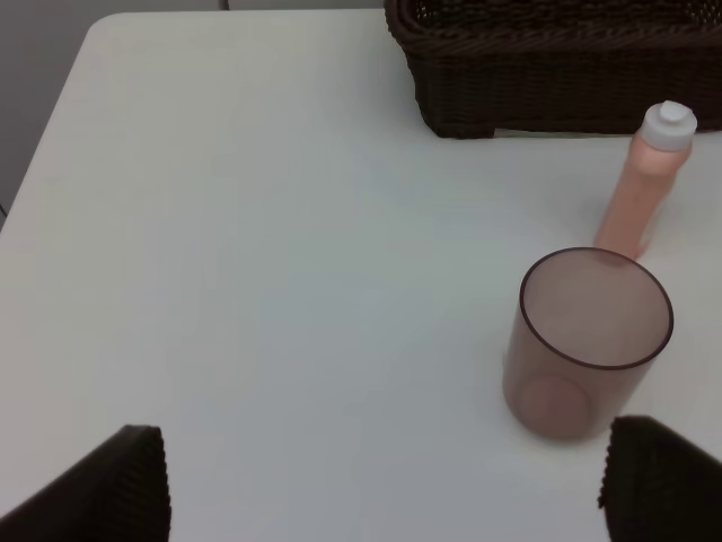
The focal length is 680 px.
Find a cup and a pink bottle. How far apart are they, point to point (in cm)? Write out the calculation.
Cup: at (588, 340), depth ≈ 38.7 cm
Pink bottle: at (648, 180), depth ≈ 40.3 cm
Difference across the image ≈ 10.0 cm
Depth difference = 40.3 − 38.7 = 1.6 cm
Straight-line distance = √(difference across the image² + depth difference²) = √(10.0² + 1.6²) = 10.1 cm
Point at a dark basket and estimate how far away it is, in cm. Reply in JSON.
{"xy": [554, 69], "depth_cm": 48.2}
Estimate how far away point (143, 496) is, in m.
0.103
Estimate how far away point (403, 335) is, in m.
0.430
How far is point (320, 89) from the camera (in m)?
0.599
